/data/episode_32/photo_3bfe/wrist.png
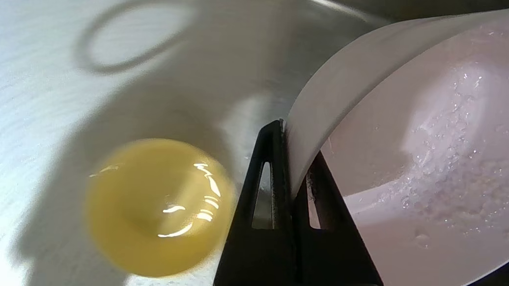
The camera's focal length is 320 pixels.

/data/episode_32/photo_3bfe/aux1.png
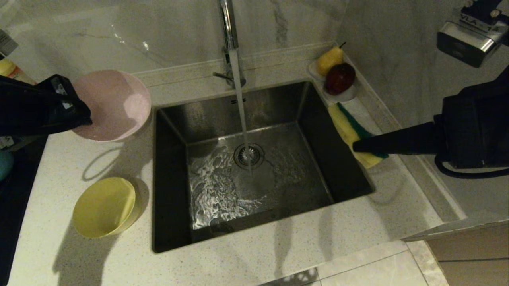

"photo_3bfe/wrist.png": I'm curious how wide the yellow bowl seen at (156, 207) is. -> 5.0 in.
